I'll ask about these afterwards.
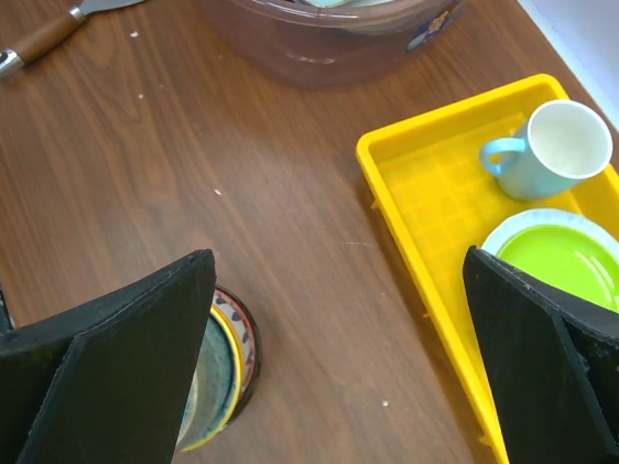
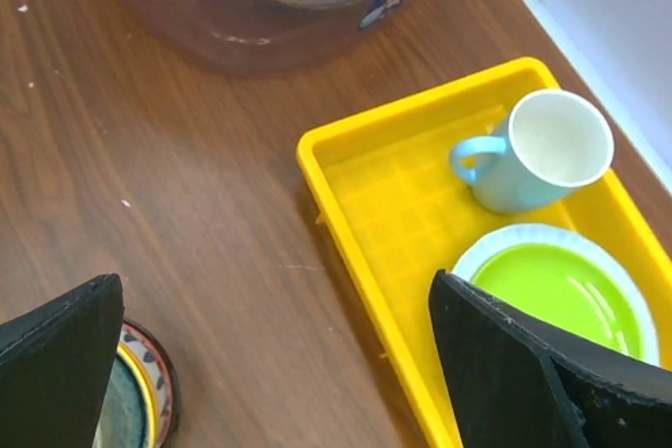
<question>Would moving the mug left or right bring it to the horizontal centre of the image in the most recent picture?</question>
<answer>Left</answer>
